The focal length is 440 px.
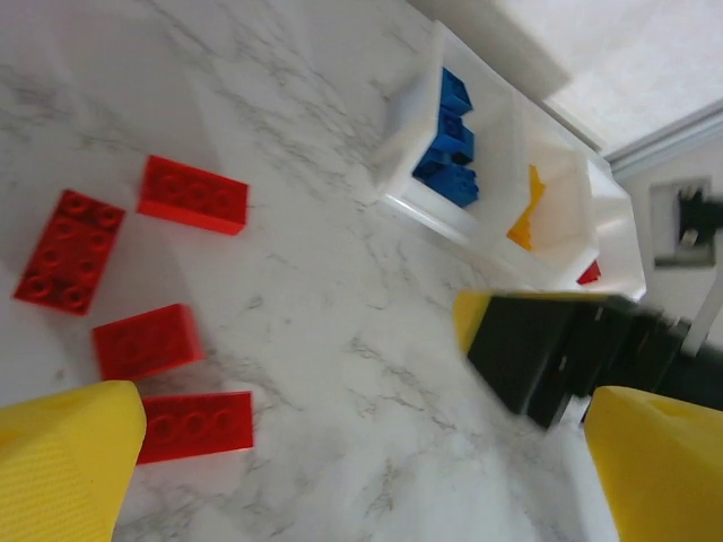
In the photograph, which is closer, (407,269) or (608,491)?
(608,491)

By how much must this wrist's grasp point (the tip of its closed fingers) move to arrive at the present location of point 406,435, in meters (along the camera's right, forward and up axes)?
(0.035, 0.246, -0.099)

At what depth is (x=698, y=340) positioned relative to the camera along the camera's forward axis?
193mm

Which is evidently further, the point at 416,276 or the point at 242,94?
the point at 416,276

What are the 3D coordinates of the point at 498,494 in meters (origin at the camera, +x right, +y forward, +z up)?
(0.121, 0.381, -0.195)

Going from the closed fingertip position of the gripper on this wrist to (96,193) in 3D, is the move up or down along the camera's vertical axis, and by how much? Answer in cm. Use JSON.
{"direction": "up", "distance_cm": 7.4}

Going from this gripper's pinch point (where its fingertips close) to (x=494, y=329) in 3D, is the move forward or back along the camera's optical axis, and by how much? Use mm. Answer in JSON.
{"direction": "forward", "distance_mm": 106}

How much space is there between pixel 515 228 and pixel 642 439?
0.439 metres

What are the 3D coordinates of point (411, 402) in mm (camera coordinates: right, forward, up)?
(41, 354, -107)

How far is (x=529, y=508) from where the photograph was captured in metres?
0.399

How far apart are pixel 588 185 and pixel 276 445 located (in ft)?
1.431

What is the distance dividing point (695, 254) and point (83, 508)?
0.739 ft

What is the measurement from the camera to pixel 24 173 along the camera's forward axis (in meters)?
0.238

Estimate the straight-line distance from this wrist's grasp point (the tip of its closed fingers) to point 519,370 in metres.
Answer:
0.119

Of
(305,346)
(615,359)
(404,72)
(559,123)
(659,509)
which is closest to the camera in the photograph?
(659,509)

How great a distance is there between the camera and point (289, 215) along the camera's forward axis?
0.338 metres

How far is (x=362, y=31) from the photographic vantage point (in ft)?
1.530

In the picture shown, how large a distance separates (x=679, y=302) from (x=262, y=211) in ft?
2.306

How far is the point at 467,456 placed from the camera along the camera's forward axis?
14.66 inches

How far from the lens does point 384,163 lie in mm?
396

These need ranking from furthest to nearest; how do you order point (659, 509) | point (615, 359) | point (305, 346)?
1. point (305, 346)
2. point (615, 359)
3. point (659, 509)

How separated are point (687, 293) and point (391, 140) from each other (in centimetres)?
60.2

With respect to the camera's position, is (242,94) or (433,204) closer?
(242,94)

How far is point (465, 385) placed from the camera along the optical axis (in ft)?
1.306

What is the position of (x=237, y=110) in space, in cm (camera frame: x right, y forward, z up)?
(-9.4, 33.8, 12.2)

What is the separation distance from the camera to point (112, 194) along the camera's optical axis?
263 mm

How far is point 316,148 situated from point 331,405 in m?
0.210
